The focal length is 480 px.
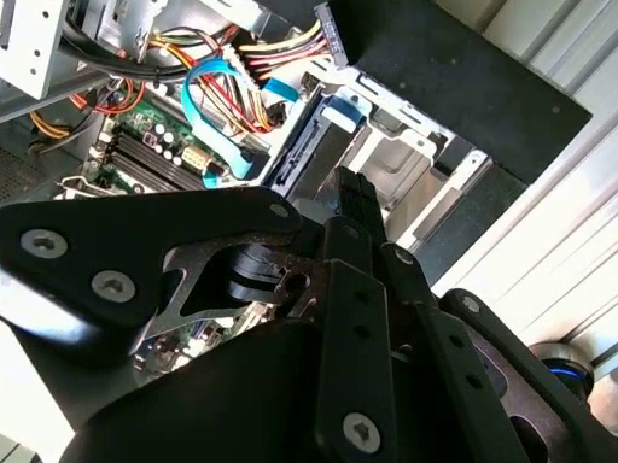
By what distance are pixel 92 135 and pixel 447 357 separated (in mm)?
423

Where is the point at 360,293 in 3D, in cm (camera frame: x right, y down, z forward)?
(1.0, 1.2, 9.4)

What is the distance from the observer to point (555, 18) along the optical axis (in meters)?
0.319

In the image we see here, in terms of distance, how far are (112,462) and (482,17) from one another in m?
0.356

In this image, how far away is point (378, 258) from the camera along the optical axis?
0.129 m

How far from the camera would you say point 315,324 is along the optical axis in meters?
0.086

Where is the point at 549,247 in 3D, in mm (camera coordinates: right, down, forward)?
(204, 14, 399)

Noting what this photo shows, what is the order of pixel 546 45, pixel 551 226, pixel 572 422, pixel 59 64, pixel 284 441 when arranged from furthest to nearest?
1. pixel 551 226
2. pixel 546 45
3. pixel 59 64
4. pixel 572 422
5. pixel 284 441

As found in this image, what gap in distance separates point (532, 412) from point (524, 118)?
127 millimetres

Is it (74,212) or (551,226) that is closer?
(74,212)

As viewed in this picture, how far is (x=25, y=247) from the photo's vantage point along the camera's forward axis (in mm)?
72

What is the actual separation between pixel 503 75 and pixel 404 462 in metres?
0.159

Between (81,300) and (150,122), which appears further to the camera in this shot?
(150,122)

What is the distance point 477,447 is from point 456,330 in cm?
3.1

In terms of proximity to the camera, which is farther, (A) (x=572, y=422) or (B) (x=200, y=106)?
(B) (x=200, y=106)

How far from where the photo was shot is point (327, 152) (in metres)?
0.236

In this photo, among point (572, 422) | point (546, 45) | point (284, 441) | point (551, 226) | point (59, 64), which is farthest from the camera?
point (551, 226)

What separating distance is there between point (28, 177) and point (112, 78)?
0.373ft

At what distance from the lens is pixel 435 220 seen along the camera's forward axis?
224 millimetres

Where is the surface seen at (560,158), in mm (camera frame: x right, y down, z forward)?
(194, -56, 362)

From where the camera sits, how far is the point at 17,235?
2.87 inches

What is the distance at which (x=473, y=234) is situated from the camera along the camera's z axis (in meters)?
0.217

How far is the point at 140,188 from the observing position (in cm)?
43.8
